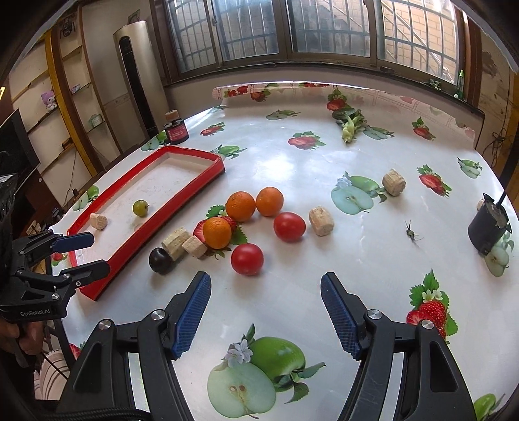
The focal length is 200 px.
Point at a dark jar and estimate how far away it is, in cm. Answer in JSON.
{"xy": [175, 129], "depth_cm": 43.7}
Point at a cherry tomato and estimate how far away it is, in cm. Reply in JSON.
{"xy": [289, 225], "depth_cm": 20.3}
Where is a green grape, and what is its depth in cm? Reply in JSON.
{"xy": [141, 206], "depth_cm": 26.7}
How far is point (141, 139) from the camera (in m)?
1.805
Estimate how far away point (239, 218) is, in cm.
23.2
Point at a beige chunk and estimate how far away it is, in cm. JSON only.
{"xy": [321, 221], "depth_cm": 20.6}
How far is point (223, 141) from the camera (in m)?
0.419
